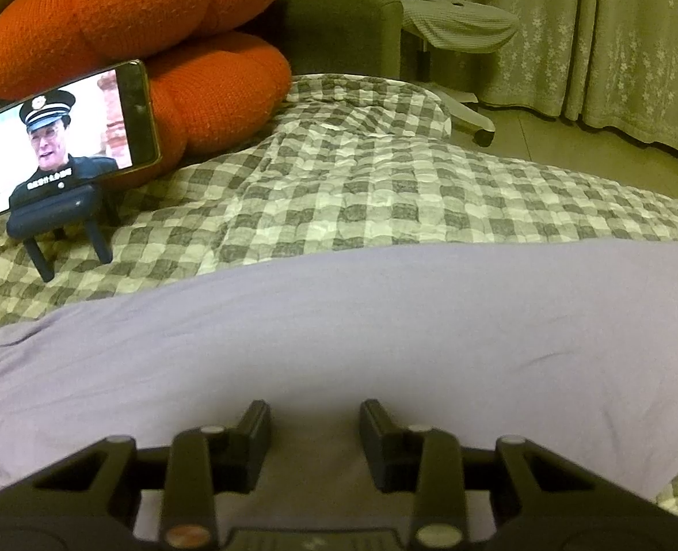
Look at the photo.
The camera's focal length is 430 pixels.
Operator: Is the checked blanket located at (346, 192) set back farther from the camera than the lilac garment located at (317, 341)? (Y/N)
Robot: Y.
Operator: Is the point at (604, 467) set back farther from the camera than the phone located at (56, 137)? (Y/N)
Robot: N.
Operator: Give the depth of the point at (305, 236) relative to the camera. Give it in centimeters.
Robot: 26.2
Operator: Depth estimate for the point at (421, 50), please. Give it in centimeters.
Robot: 136.4
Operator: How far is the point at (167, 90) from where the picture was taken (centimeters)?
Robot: 34.2
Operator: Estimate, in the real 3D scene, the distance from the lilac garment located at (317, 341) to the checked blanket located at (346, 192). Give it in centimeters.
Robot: 13.3
